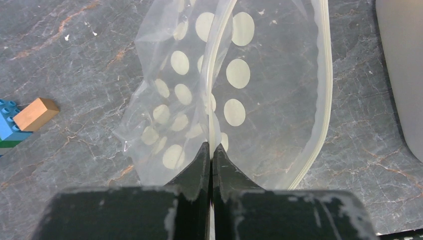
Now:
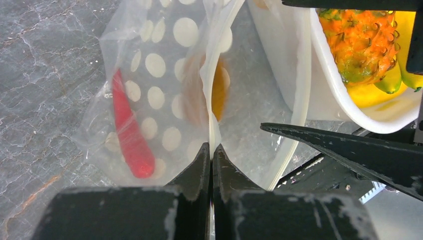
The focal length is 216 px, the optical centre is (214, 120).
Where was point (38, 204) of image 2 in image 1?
[131, 176]
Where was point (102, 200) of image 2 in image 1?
on the gripper
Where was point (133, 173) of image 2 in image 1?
hidden
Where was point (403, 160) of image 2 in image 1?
moved
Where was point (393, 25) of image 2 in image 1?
out of view
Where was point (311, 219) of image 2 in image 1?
on the gripper
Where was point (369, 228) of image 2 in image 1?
on the gripper
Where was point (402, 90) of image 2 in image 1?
out of view
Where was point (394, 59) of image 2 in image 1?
out of view
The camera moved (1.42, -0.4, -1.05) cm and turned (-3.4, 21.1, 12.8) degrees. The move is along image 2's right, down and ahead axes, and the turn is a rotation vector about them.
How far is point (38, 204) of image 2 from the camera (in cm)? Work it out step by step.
Match in image 1: (131, 176)
Lens distortion: small
With the camera's turn undone = (131, 176) rotated by (3.4, -21.1, -12.8) degrees = (41, 205)
Parallax in x = 41 - 38 = 3 px, too small to triangulate
Depth ~ 27.3 cm
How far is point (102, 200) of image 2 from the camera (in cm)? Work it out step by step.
Match in image 1: it moves with the camera, so can't triangulate
Depth ~ 3.2 cm
